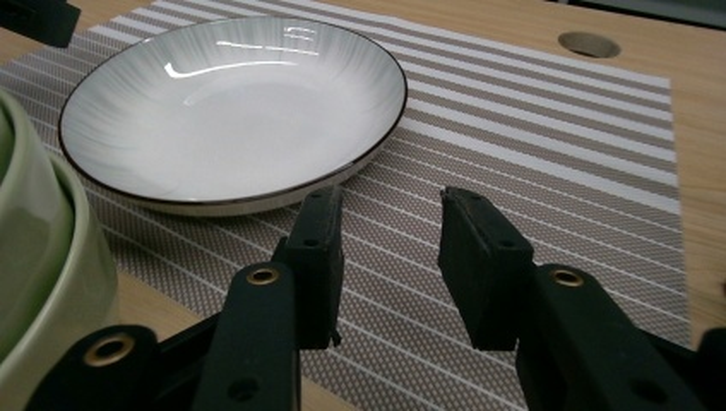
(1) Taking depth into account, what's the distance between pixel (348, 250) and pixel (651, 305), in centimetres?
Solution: Best guess: 12.9 cm.
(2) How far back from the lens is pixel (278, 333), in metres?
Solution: 0.056 m or so.
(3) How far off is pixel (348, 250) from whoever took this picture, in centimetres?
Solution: I'd say 17.0 cm.
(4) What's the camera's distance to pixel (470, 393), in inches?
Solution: Around 5.1 in.
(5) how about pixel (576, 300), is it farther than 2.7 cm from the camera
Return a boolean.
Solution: true
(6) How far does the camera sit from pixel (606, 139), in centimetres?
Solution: 22.6 cm or so.
